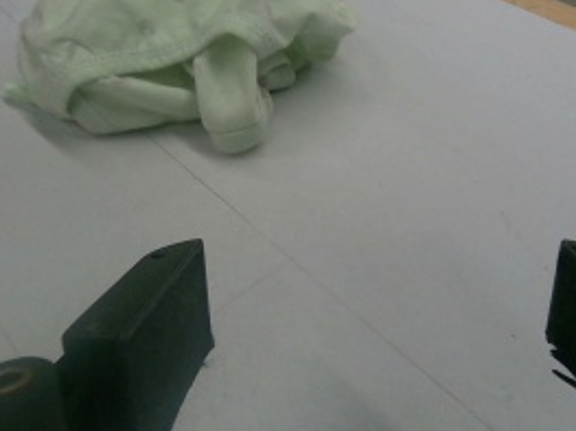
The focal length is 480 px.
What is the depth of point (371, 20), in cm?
32.8
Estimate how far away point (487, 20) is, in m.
0.344
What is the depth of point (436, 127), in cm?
25.3
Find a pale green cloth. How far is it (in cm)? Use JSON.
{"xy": [154, 51], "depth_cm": 20.7}
